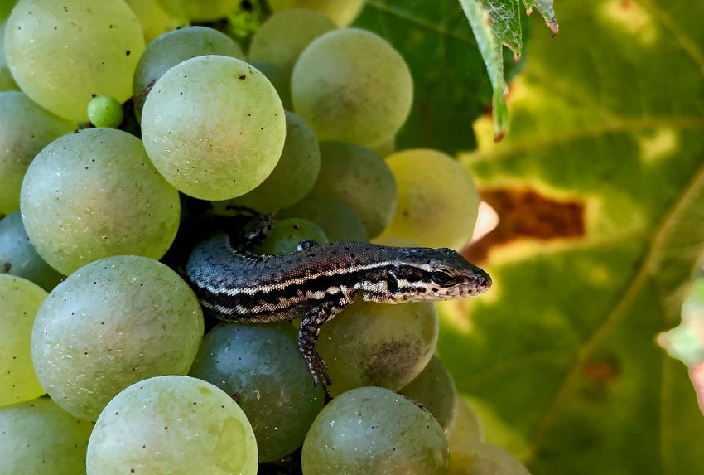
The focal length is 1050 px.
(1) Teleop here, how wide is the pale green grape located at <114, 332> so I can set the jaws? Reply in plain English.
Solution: 1.7cm or so.
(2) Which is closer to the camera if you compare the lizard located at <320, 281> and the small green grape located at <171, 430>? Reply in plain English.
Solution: The small green grape is the nearer one.
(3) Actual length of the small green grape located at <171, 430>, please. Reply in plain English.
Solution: That's around 1.5cm.
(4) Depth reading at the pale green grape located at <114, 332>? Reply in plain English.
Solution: The depth is 10.3cm.
